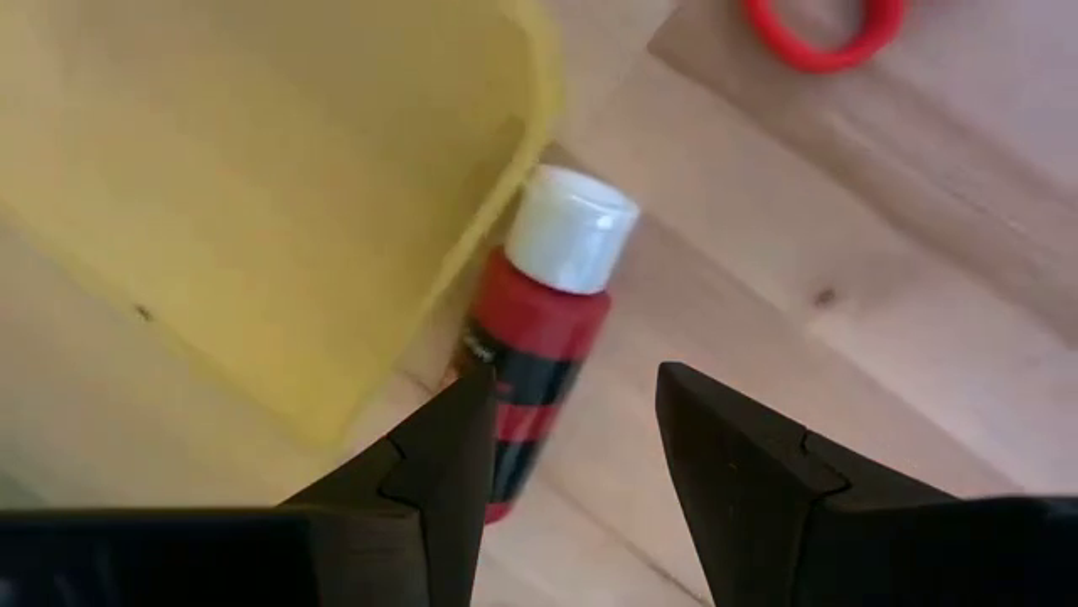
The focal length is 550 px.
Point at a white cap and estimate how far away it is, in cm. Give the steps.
Location: (575, 221)
Opposite edges: (543, 284), (593, 179)
Apparent span = √((593 - 543)² + (284 - 179)²) = 116 px
Actual span ≈ 2.8 cm
Depth = focal length × actual span / apparent span = 550 × 2.8 / 116 = 13.3 cm
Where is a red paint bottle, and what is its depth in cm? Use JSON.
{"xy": [541, 306], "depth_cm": 13.6}
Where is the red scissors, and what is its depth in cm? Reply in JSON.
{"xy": [821, 61], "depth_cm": 11.9}
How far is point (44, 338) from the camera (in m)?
0.220
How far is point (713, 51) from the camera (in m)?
0.128
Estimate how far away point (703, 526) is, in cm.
9.4
